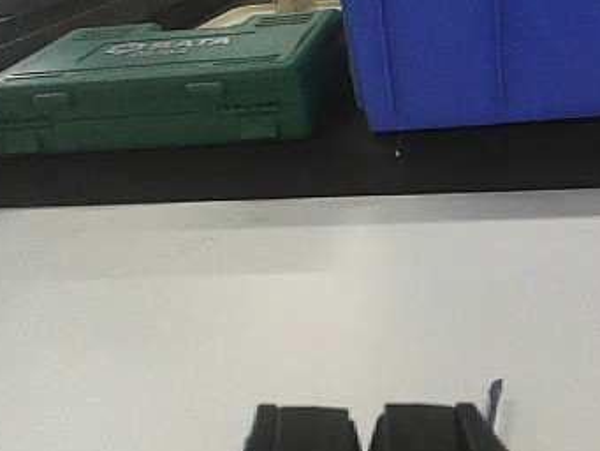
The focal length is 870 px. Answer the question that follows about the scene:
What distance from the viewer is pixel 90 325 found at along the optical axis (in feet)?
2.098

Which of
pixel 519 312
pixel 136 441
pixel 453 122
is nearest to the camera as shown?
pixel 136 441

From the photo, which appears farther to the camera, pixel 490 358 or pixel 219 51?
pixel 219 51

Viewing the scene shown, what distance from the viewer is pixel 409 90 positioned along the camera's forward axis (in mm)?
786

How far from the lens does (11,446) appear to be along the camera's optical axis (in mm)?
514

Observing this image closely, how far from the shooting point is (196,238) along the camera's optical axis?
29.71 inches

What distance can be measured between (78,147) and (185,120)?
0.390ft

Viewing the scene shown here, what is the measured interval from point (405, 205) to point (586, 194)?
0.153 m

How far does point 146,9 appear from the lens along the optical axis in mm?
1331

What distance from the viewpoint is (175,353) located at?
1.909ft

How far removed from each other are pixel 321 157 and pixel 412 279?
0.226m

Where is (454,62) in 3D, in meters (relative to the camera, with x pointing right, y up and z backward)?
(0.137, 0.144, -0.764)

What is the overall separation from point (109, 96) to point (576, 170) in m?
0.443

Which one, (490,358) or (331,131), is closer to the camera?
(490,358)

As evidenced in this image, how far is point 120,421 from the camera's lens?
0.519 meters

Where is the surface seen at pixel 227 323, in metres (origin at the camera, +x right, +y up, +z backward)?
(-0.050, -0.068, -0.608)

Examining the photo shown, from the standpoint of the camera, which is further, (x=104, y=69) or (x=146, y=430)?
(x=104, y=69)

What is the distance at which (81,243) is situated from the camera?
78.0 centimetres

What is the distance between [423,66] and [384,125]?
0.068 meters

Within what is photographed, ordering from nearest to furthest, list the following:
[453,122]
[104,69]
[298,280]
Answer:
[298,280] → [453,122] → [104,69]

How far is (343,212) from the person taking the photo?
29.85 inches

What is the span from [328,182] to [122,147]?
0.218 m

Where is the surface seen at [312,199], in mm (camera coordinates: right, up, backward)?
(11, 23, -795)
